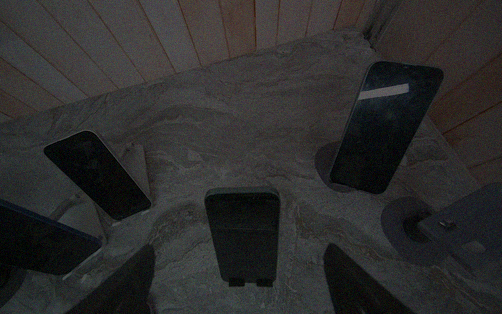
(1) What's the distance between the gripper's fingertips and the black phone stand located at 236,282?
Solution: roughly 6.9 in
